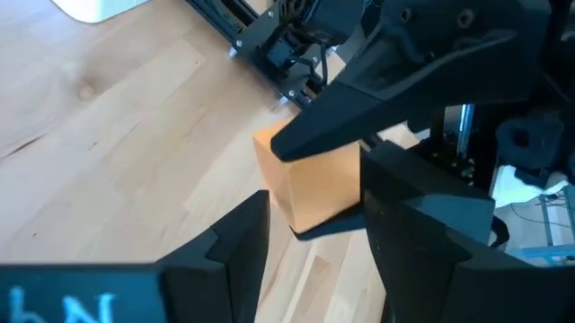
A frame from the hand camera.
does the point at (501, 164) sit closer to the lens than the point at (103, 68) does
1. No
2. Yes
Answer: 2. Yes
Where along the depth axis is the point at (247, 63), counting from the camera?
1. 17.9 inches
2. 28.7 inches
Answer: 1. 17.9 inches
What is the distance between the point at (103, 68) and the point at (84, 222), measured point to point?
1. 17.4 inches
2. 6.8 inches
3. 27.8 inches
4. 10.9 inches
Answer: 2. 6.8 inches
